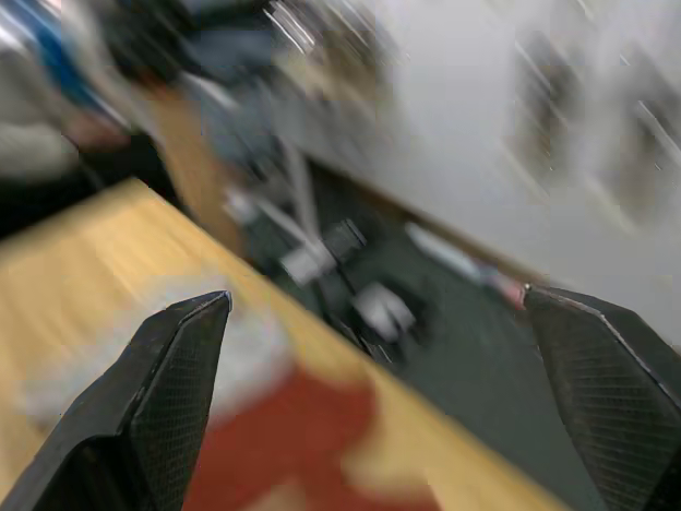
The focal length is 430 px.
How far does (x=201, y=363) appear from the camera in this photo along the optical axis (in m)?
0.09

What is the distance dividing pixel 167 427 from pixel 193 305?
26mm

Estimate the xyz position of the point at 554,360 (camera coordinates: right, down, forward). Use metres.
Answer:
(0.046, 0.023, 0.091)

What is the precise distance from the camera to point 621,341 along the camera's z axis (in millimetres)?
69

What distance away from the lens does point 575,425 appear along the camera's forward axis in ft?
0.27

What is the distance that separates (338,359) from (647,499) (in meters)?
0.27

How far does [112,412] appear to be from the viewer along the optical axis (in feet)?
0.20

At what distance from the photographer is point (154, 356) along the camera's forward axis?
0.07 m

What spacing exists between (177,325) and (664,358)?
0.08 meters

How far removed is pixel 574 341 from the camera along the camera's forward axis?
0.08m

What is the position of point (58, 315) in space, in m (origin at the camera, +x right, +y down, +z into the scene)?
(-0.303, 0.064, 0.452)

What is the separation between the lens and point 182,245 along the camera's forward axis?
1.685 feet

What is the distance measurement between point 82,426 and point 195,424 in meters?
0.03

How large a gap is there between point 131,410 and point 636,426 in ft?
0.25

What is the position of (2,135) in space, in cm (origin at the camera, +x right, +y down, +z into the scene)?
(-68.1, -24.1, 84.7)

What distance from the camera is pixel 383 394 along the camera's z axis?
29.9 cm

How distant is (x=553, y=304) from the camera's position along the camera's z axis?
89mm
